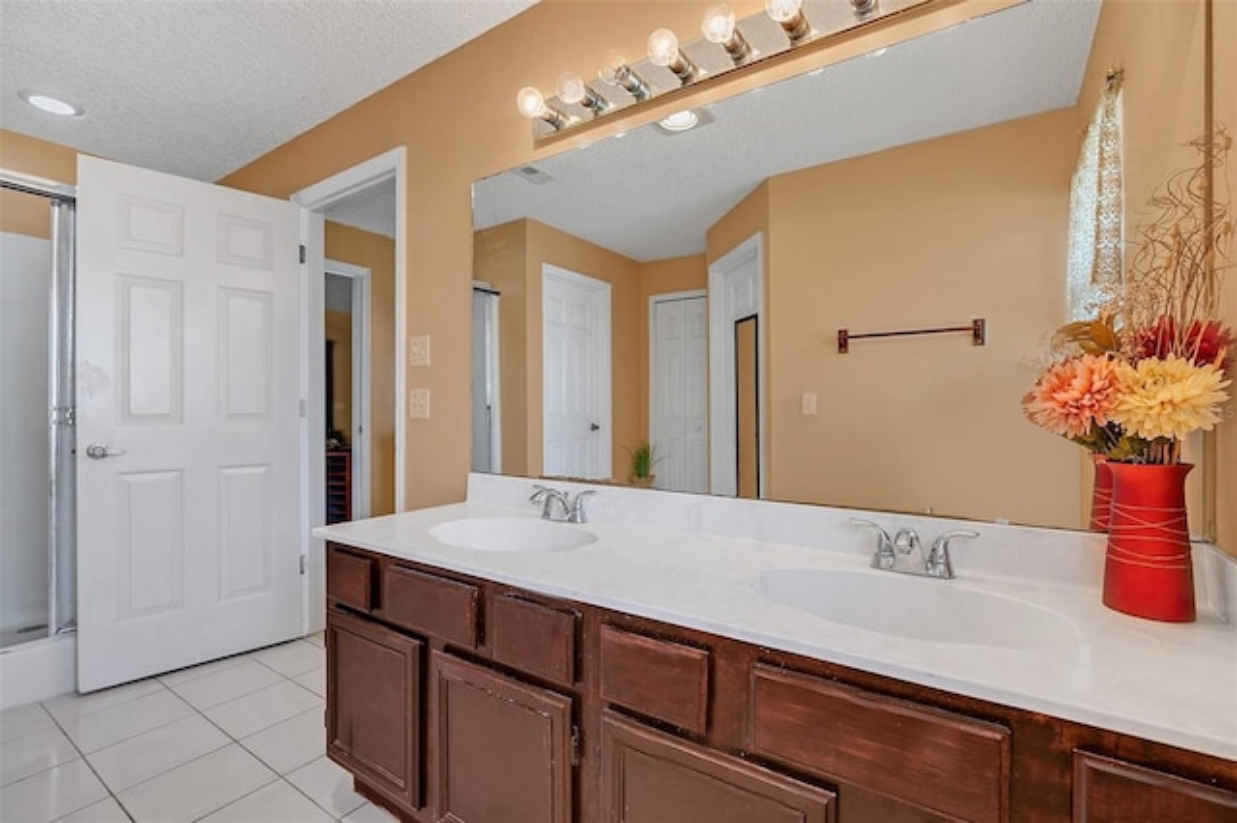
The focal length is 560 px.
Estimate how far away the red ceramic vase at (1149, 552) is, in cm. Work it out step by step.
Edge pixels: (1150, 463), (1150, 620)
Real span ≈ 23.7 cm
Span in pixels = 620 − 463 = 157 px
Distance from the camera = focal length × real span ÷ span in pixels = 560 × 23.7 ÷ 157 = 84.5 cm
